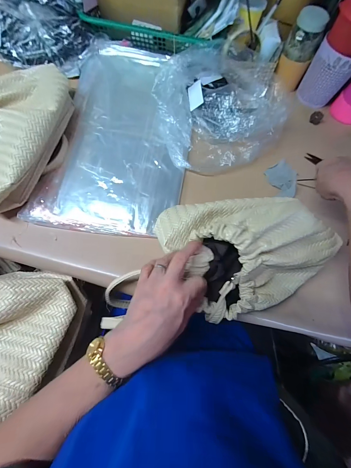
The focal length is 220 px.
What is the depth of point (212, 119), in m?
0.407
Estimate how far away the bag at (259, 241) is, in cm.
33.8
